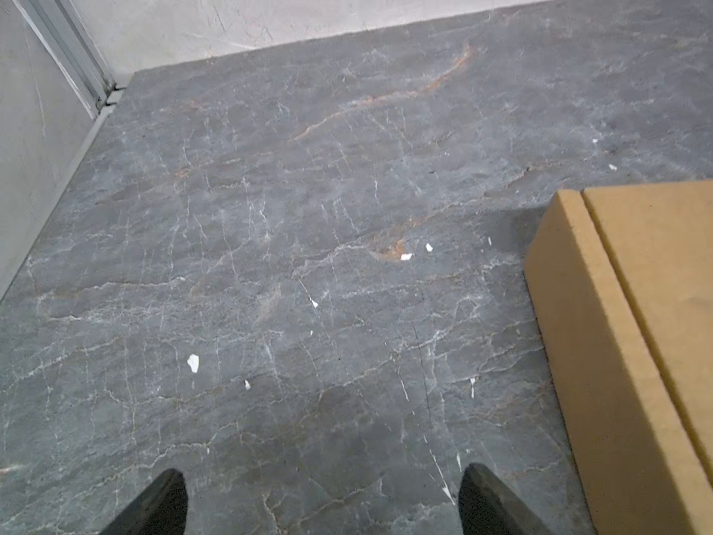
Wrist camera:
Question: Compute the lateral displacement of the box at (672, 275) from the center of the fingertips. (Unit: cm) Answer in a sentence.
Answer: The left/right gap between the gripper fingers and the box at (672, 275) measures 12.1 cm to the right.

Question: if the hand moves 7 cm straight ahead, does it still fall short of the box at (672, 275)
(Y/N)
Answer: N

